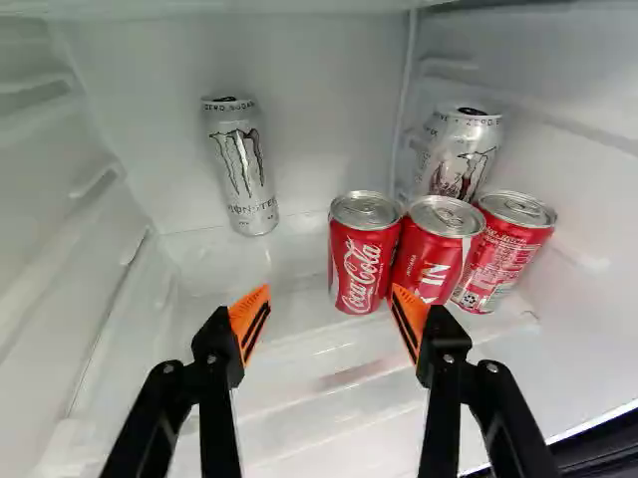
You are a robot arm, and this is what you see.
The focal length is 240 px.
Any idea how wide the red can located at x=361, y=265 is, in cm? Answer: 5.2 cm
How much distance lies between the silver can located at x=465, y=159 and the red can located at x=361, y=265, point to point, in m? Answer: 0.125 m
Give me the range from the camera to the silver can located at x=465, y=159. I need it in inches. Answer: 7.8 in
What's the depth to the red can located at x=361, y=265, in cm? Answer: 18.5 cm
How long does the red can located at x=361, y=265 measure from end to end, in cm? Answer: 11.1 cm
